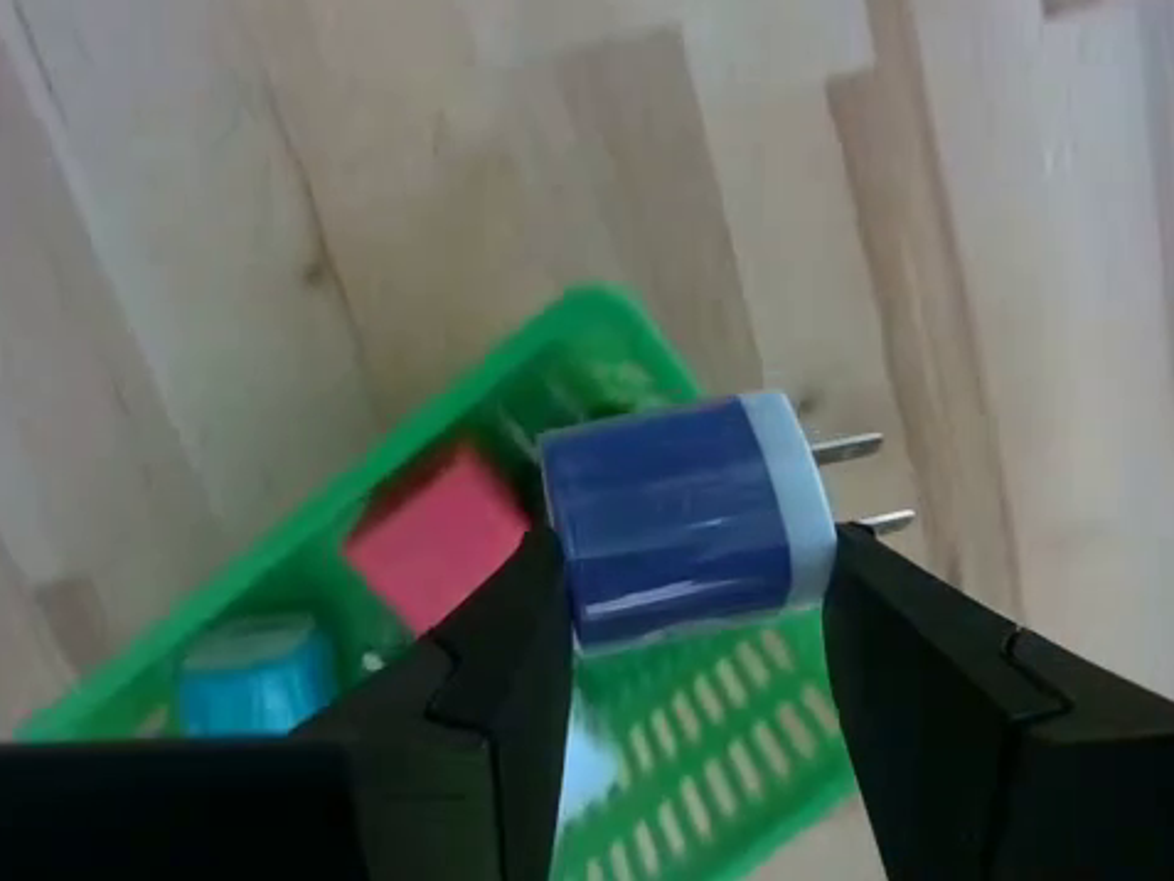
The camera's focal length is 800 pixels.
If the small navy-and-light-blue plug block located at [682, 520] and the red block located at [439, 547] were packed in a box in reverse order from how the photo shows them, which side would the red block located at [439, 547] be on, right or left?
Right
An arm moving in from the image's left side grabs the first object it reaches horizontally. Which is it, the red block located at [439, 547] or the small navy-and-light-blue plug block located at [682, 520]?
The red block
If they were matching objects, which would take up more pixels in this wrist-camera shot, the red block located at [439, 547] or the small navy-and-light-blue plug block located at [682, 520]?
The small navy-and-light-blue plug block
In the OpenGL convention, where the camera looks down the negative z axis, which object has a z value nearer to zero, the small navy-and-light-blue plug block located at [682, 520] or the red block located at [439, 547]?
The small navy-and-light-blue plug block
